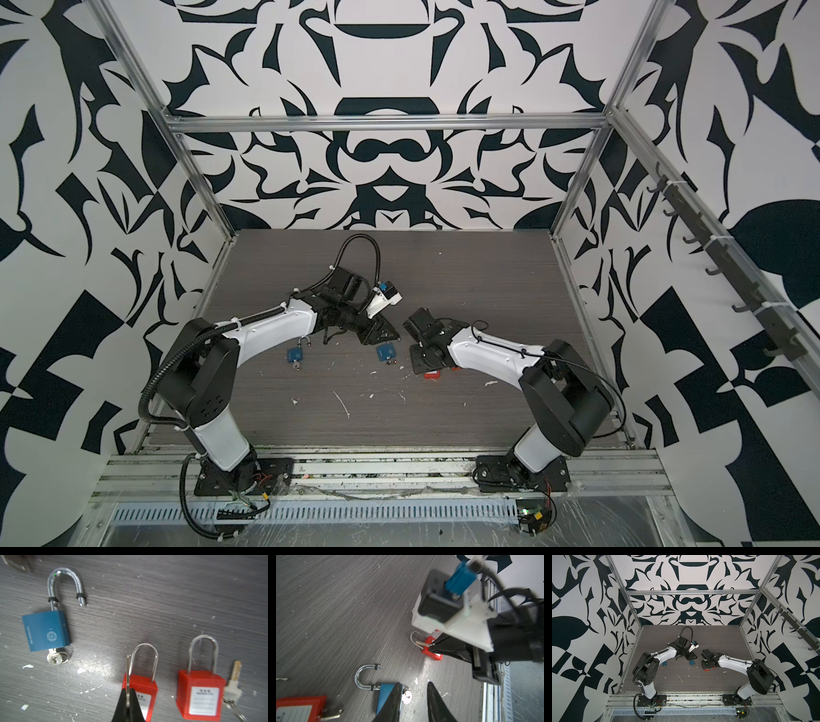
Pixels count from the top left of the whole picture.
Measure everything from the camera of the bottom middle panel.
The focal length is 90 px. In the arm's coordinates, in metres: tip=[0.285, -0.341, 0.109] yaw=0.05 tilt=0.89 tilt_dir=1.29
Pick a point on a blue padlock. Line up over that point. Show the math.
Blue padlock: pixel (384, 693)
Where the gripper would land: (393, 681)
Offset right in the picture ≈ -0.017 m
Offset up in the picture ≈ -0.015 m
Picture right, in the arm's axes = (cos(yaw), sin(yaw)) = (cos(0.05), sin(0.05)) = (0.999, 0.050)
Picture up, in the arm's axes = (-sin(yaw), cos(yaw)) = (-0.050, 0.999)
Move = offset right × picture right + offset up × picture up = -0.017 × (0.999, 0.050) + (-0.015) × (-0.050, 0.999) = (-0.016, -0.016) m
New position = tip + move = (0.285, -0.341) + (-0.016, -0.016) = (0.269, -0.357) m
Distance to move = √((-0.016)² + (-0.016)²) = 0.023 m
Lined up before the move (within 0.02 m)? 0.023 ≥ 0.02, so no
